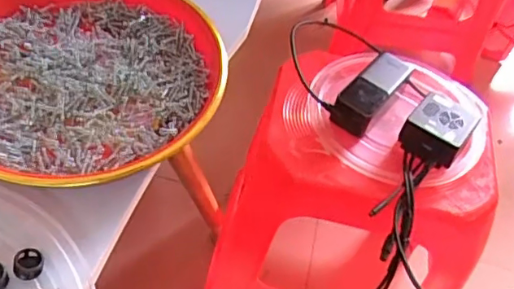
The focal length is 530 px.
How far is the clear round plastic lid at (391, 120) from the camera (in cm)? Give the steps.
Opposite edges: (310, 86), (488, 121)
Physical size ≈ 24.8 cm
Size in the image = √((488 − 310)² + (121 − 86)²) = 181 px
Depth = focal length × physical size ÷ size in the image = 530 × 24.8 ÷ 181 = 72.6 cm
